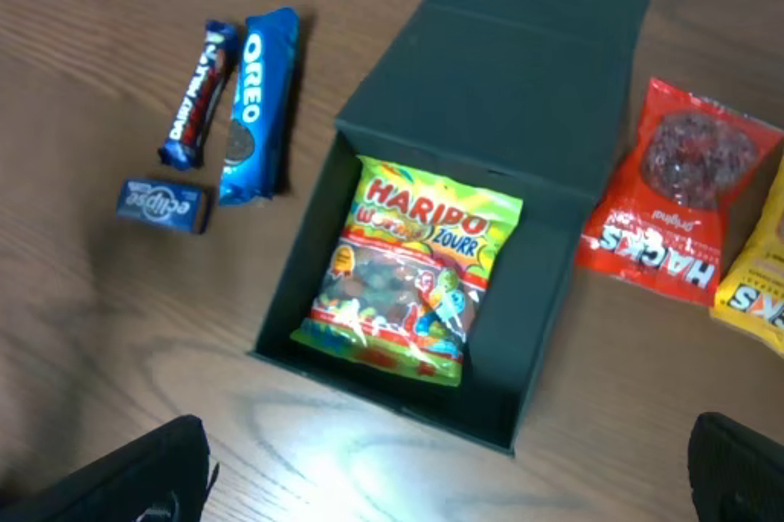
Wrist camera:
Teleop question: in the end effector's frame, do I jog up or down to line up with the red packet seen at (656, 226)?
down

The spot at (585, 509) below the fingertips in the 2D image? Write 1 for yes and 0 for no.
1

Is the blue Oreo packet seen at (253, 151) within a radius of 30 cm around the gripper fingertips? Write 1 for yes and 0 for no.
0

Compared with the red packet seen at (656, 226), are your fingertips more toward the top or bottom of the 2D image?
bottom

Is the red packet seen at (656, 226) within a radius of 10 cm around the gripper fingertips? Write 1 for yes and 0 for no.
0

